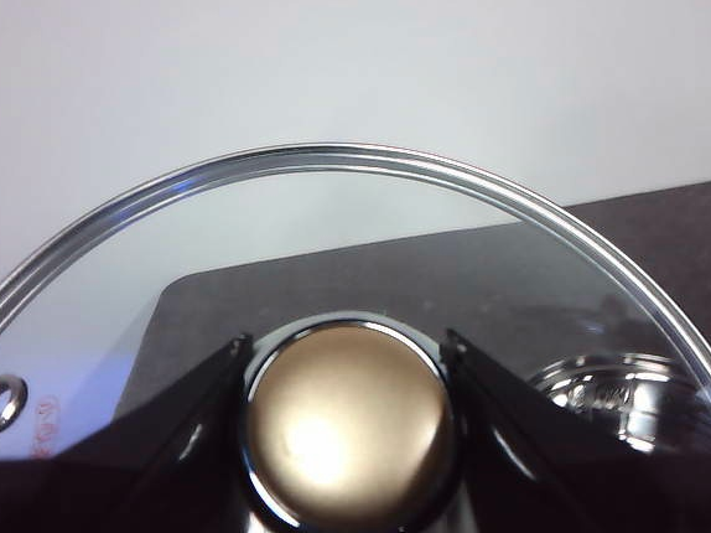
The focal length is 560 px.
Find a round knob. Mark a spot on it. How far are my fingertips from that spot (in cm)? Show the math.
Where the fingertips would meet: pixel (347, 349), depth ≈ 13.3 cm
Round knob: pixel (351, 430), depth ≈ 10.0 cm
Forward = object depth - fingertip depth = 10.0 - 13.3 = -3.3 cm
Right of the fingertips ≈ 0.1 cm
Down from the fingertips ≈ 0.8 cm
Distance = √(forward² + right² + down²) = √((-3.3)² + 0.1² + 0.8²) = 3.4 cm
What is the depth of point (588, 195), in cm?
97.3
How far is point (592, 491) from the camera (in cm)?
6.6
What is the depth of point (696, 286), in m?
0.72
